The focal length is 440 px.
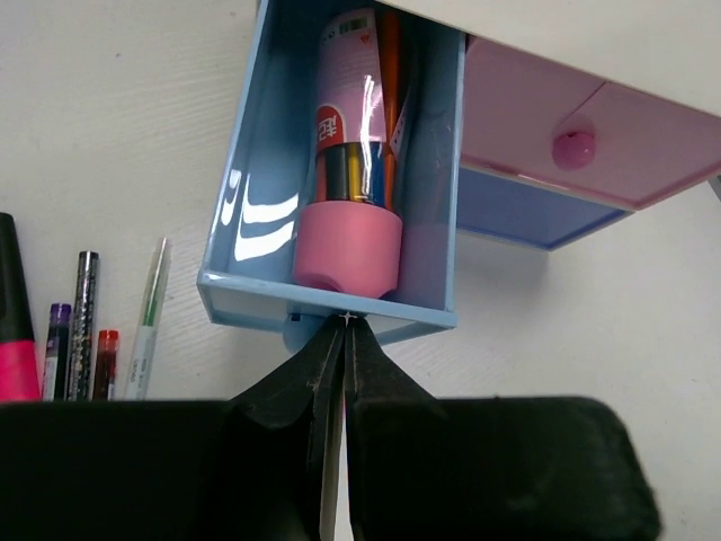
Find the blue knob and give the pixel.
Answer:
[291,334]

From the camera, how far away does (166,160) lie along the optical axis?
0.904 ft

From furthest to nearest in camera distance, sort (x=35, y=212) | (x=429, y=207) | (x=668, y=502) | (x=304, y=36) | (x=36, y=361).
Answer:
(x=668, y=502) > (x=35, y=212) > (x=36, y=361) > (x=304, y=36) > (x=429, y=207)

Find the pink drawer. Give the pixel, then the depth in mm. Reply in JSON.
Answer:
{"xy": [563, 129], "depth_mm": 204}

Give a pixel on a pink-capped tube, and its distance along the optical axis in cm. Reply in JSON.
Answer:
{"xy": [347, 241], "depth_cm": 15.6}

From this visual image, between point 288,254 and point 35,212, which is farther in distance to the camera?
point 35,212

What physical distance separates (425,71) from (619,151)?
4.28 inches

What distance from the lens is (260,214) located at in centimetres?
18.1

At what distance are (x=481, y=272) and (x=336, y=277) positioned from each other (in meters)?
0.19

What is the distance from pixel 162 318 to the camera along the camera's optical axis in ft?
0.82

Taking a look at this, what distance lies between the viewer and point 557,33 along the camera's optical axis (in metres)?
0.17

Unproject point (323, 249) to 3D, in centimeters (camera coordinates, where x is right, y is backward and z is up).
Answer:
(-1.4, -15.6, 1.0)

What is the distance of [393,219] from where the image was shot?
0.16 meters

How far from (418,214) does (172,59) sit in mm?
236

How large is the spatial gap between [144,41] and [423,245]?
0.869ft

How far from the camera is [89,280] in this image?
0.24 meters

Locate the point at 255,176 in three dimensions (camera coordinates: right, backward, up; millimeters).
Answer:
(-46, -185, 42)

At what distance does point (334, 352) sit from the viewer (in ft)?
0.36

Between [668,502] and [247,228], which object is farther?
[668,502]

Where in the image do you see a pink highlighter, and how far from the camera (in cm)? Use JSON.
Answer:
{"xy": [12, 327], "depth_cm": 21.9}

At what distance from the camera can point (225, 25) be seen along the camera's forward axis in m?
0.32
